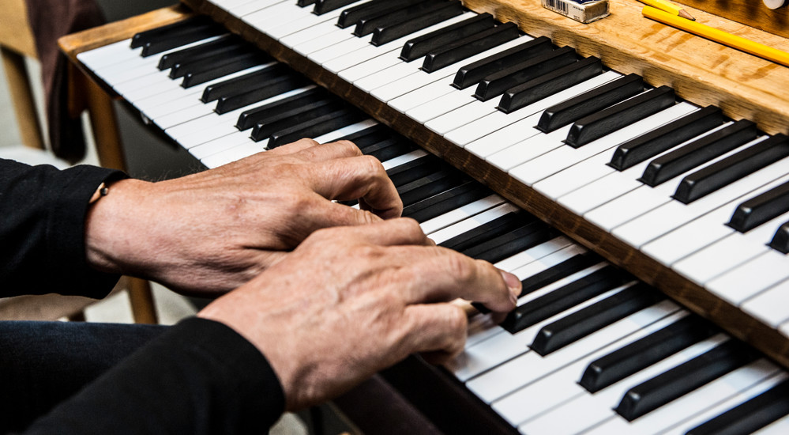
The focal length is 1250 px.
Q: Distance between the white key located at (564, 356) and the black key located at (684, 379) please
Measure in cm.
A: About 6.3cm.
Q: depth of the black key located at (684, 379)
Measure in cm.
A: About 62.7cm.
Q: what is distance between point (308, 323) and point (351, 312)
Measure in cm.
A: About 2.2cm.
Q: distance camera point (425, 342)
Measure in cm.
A: About 62.8cm.
Q: Please tell me the depth of point (201, 222) as seen from the camera. Measure in cm.
A: About 70.1cm.
Q: Work out how far the white key located at (564, 356) is from the camera's viewpoint. Measure in cm.
A: About 65.2cm.
Q: In this picture, how far from the camera is point (351, 312) (cm)?
A: About 61.6cm.
